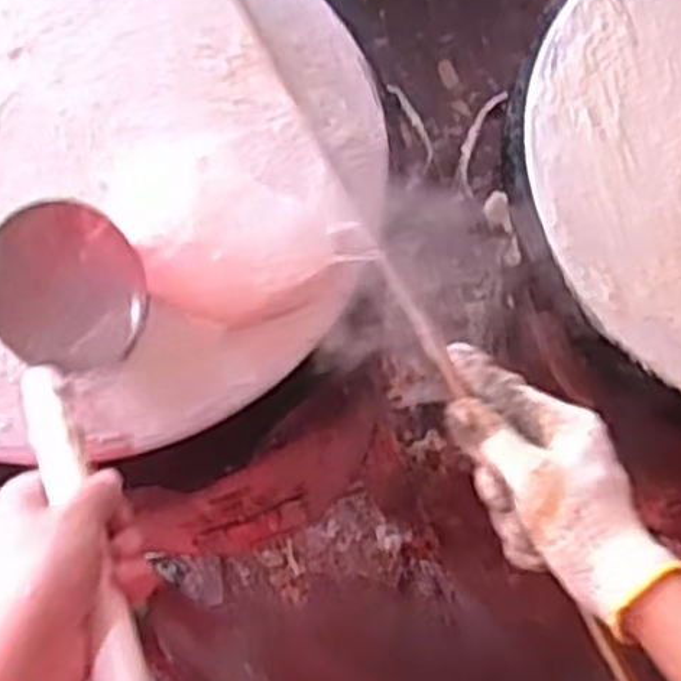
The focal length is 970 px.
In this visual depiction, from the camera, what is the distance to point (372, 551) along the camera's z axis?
1370mm

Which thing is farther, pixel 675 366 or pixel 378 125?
pixel 378 125

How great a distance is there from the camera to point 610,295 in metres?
0.569

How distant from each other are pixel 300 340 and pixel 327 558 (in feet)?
2.807

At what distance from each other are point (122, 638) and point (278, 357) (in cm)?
22.3

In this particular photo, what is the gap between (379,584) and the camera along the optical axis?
136.8 cm

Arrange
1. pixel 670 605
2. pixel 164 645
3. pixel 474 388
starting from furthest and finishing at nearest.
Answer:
pixel 164 645 > pixel 474 388 > pixel 670 605

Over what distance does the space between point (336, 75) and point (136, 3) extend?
0.143 metres

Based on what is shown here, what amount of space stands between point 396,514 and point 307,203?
85.0 centimetres

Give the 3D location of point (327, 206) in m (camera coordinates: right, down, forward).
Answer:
(-0.008, -0.081, 0.594)

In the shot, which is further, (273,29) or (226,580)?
(226,580)

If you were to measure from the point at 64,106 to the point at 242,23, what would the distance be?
0.126 m

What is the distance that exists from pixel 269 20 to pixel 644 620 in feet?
1.416

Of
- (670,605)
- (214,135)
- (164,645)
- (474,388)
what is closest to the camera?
(670,605)

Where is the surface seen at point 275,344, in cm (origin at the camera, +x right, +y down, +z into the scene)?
(-3.8, 0.3, 57.3)

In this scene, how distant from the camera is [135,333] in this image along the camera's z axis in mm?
579

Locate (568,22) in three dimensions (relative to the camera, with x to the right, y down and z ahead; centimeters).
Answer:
(14.9, -20.7, 63.6)

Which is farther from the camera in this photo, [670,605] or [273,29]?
[273,29]

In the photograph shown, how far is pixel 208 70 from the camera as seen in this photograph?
2.076 feet

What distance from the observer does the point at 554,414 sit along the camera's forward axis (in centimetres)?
51.3

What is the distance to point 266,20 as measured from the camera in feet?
2.102

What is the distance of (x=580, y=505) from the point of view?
1.541ft

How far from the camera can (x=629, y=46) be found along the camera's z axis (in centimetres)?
62.8
